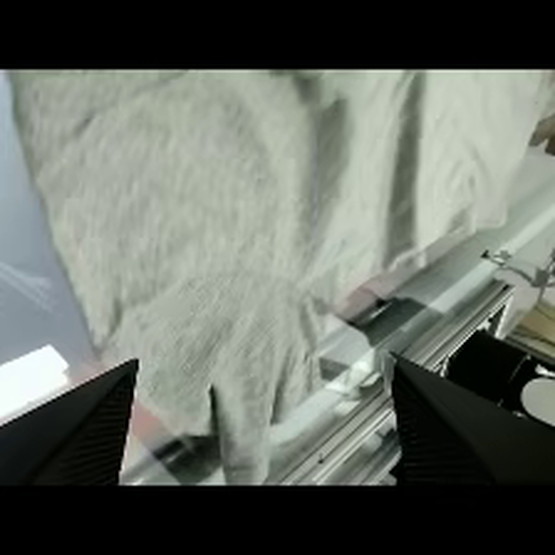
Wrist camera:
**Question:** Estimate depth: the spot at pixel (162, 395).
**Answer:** 0.348 metres

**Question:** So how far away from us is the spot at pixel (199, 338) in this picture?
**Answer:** 0.356 metres

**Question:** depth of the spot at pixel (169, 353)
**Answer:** 0.341 metres

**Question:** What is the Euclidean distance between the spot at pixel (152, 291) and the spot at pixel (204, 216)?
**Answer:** 0.052 metres

